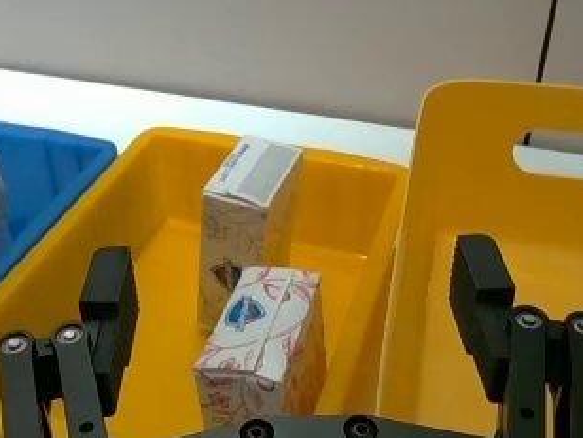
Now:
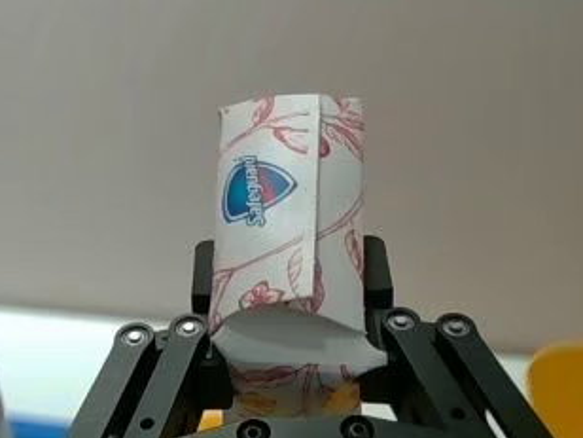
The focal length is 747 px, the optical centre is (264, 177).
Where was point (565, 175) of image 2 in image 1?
out of view
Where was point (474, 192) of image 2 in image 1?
out of view
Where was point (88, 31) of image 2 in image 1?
out of view
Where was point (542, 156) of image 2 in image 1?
out of view
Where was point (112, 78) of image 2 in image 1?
out of view
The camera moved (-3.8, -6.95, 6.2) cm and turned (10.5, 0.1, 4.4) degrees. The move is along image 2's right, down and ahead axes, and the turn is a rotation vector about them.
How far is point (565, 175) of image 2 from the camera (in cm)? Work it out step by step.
In image 1: out of view, so can't triangulate
Estimated depth ~ 45.0 cm
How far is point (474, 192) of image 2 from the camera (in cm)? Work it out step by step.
In image 1: out of view, so can't triangulate
Estimated depth ~ 47.3 cm
